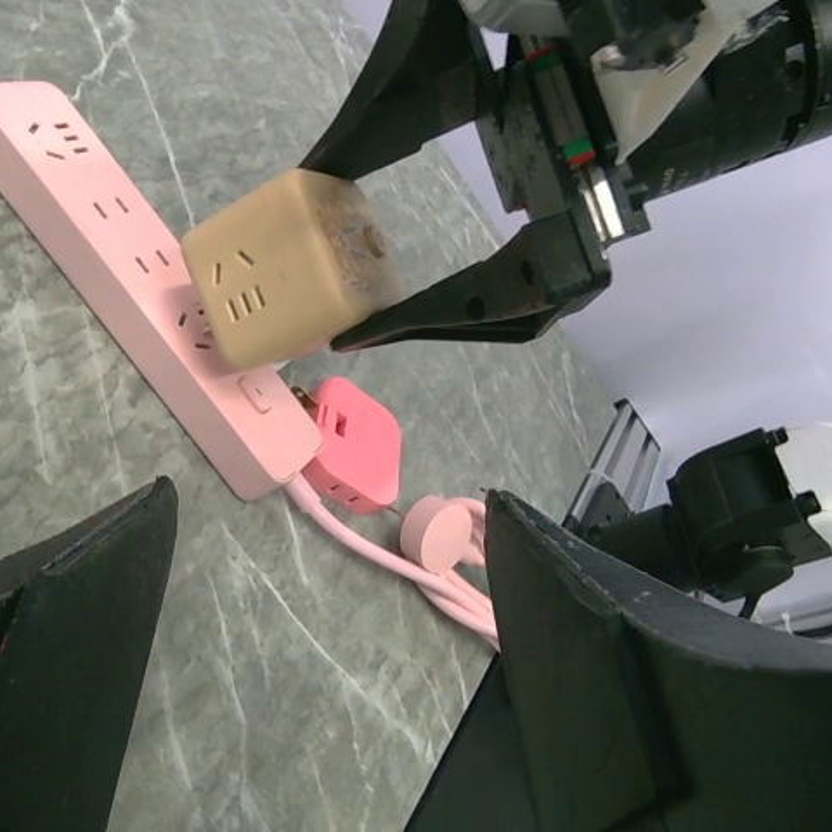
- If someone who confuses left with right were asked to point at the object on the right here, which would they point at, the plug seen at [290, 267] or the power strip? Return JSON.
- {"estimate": "the power strip"}
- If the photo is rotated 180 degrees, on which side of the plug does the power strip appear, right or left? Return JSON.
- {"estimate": "right"}
